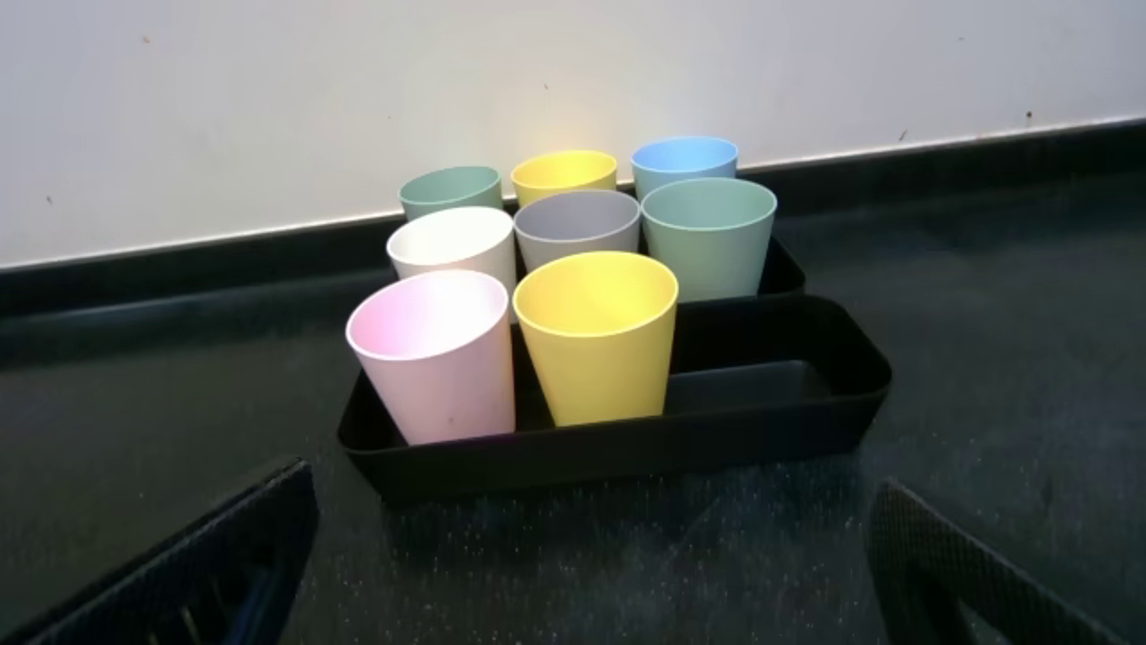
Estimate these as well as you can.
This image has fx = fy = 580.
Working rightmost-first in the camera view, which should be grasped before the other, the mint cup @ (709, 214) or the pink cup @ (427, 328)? the mint cup
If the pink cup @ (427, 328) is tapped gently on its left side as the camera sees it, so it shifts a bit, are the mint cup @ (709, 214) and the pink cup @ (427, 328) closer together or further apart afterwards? closer together
